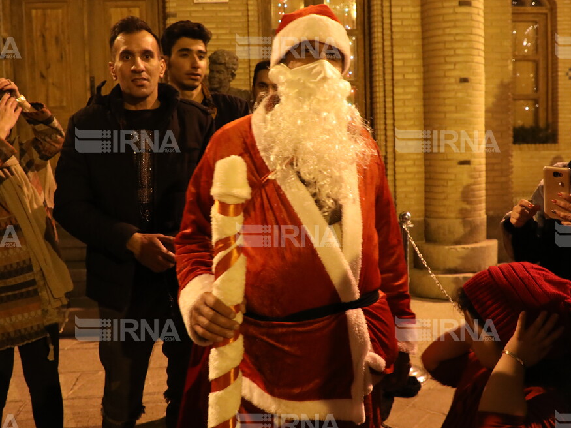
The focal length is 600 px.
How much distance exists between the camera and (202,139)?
3.14 metres

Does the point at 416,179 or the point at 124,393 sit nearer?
the point at 124,393

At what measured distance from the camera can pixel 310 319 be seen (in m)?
2.09

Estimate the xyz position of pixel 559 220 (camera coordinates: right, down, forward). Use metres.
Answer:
(1.32, 0.03, 2.89)

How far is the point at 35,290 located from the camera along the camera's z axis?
3.04m

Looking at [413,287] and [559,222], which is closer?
[559,222]

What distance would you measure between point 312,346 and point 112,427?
153 centimetres

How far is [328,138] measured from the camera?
7.26 feet

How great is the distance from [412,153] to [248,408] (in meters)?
6.59

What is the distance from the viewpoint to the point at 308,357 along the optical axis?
2.09m

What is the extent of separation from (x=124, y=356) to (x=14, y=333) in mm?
544

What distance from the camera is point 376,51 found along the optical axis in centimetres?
827

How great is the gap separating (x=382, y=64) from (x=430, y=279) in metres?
3.03

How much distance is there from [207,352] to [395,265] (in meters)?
0.78

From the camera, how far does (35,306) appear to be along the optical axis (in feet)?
9.94

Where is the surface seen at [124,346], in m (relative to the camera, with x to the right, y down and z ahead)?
(-0.81, 0.67, 3.04)

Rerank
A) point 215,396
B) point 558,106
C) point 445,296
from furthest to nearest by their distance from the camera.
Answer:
point 558,106
point 445,296
point 215,396

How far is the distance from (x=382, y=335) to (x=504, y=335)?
1.36 feet

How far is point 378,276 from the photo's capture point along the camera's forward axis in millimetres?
2231

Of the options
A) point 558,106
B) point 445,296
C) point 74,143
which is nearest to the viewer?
point 74,143

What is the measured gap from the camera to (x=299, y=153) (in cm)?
215

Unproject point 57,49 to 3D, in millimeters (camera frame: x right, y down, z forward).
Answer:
(-3158, -2270, 8186)
